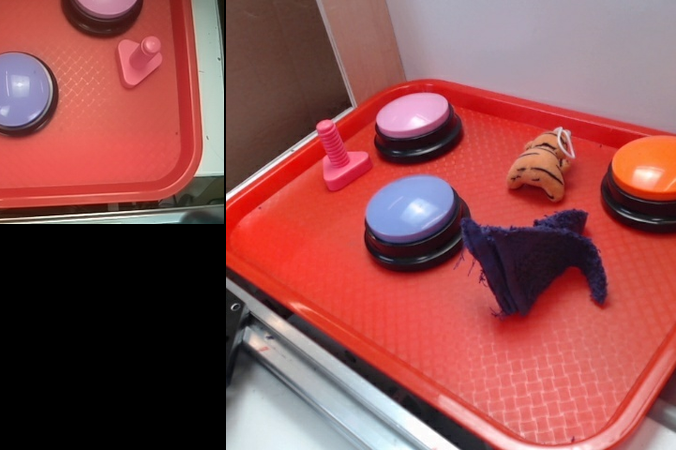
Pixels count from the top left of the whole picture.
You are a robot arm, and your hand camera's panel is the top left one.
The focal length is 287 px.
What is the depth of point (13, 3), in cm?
30.7
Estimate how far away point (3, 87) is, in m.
0.270
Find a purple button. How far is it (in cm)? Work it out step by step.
Location: (16, 92)
Endpoints: (14, 52), (14, 130)
Size in pixels = 130 − 52 = 78 px
Physical size ≈ 7.7 cm
Distance = focal length × physical size / size in pixels = 287 × 7.7 / 78 = 28.3 cm
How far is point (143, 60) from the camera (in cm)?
28.5
